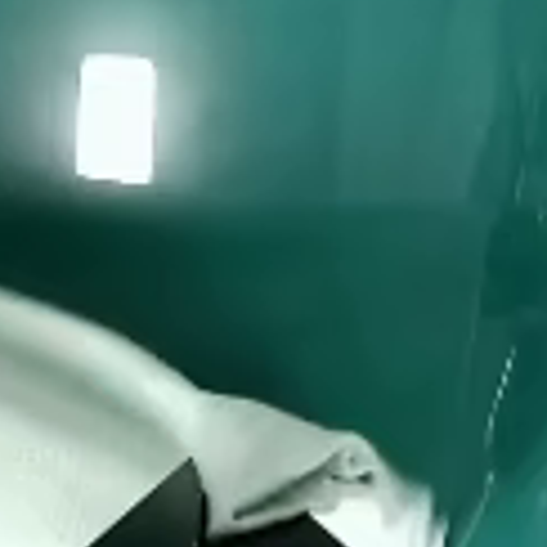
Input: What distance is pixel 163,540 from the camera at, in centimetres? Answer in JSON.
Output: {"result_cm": 12.9}
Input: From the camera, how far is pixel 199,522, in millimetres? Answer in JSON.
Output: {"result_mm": 140}
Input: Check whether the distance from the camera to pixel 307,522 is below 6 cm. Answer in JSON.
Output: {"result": false}
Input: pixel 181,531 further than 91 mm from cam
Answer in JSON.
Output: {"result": true}
